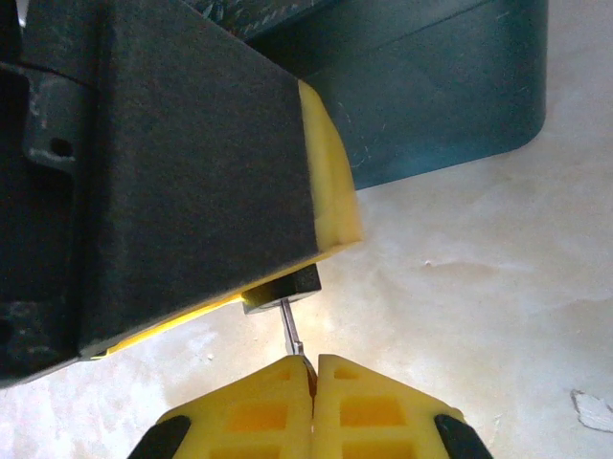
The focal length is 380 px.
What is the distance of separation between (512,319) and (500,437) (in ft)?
0.100

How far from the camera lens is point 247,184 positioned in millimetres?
67

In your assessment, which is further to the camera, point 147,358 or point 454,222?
point 147,358

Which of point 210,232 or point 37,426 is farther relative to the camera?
point 37,426

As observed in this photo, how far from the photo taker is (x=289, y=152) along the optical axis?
76 mm

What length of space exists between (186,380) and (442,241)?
11.3cm

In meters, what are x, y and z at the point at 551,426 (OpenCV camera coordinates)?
(0.060, 0.047, 0.091)

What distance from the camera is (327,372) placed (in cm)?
8.1

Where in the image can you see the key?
[290,330]

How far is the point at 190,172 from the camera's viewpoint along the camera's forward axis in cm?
6.0

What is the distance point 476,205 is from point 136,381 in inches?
6.16

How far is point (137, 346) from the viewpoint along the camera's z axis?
17.3cm

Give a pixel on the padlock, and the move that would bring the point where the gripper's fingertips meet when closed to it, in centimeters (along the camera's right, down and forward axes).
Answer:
(287, 290), offset (-0.5, -2.1, 0.0)

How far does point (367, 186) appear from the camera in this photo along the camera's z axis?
0.139 meters

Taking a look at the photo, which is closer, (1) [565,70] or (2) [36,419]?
(1) [565,70]

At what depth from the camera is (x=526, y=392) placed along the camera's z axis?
0.316ft

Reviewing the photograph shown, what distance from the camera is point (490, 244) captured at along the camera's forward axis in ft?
0.371

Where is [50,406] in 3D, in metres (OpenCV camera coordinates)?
(-0.130, 0.088, 0.189)
